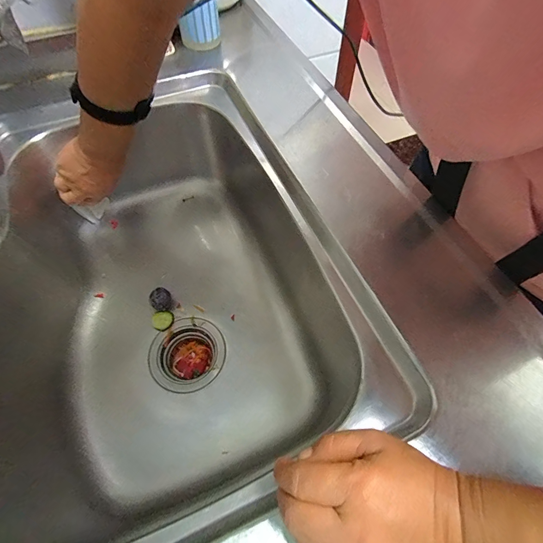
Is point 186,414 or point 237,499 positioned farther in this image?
point 186,414

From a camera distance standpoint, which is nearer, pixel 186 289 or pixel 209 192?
pixel 186 289

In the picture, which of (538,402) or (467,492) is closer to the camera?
(467,492)

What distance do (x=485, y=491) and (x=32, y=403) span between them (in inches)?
18.84

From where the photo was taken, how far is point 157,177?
60.6 cm

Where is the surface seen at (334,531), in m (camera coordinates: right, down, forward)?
(0.035, 0.146, 0.184)

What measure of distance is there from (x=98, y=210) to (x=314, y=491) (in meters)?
0.55

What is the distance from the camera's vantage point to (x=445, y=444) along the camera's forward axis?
24.7 centimetres

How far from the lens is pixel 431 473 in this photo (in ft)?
0.66

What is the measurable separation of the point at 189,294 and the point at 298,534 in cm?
40.1

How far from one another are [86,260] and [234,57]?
502 millimetres

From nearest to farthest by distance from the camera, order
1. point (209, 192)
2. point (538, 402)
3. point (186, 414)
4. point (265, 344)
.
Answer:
1. point (538, 402)
2. point (186, 414)
3. point (265, 344)
4. point (209, 192)

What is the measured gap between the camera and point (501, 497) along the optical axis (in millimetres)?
182

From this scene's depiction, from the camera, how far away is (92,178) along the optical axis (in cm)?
45.3

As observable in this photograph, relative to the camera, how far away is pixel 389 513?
7.17 inches

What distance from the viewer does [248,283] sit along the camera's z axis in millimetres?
553

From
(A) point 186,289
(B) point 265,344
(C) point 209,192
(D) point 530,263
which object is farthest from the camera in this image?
(C) point 209,192

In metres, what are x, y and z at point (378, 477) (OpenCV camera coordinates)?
(0.063, 0.122, 0.193)

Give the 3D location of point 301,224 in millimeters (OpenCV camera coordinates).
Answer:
(36, -57, 393)

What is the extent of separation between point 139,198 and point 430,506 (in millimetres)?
595

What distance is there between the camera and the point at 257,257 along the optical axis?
57.9cm

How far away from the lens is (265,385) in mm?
464

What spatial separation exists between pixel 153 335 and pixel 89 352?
8.8 centimetres
